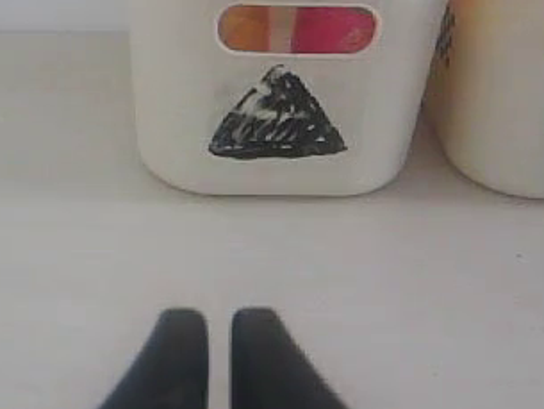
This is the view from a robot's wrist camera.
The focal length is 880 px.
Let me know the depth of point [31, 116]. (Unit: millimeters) roughly 532 mm
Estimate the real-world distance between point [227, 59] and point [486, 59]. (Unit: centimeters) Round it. roughly 14 cm
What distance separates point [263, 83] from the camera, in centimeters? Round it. roughly 42 cm
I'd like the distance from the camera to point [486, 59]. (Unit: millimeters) roughly 463 mm
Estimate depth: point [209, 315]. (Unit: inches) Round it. roughly 4 in
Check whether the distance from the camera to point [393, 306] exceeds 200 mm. yes
